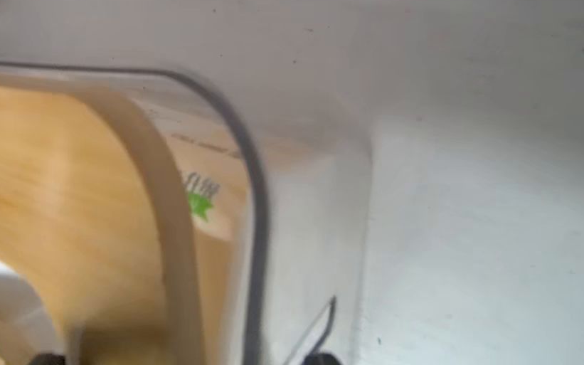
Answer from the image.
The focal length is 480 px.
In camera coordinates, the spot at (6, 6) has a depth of 23.0 cm.
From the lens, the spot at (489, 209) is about 17.3 cm away.
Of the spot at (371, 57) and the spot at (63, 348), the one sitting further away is the spot at (371, 57).
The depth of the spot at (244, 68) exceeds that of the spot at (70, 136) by 10.4 cm.
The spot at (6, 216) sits 10.3 cm from the camera.
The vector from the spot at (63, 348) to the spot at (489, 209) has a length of 13.3 cm.
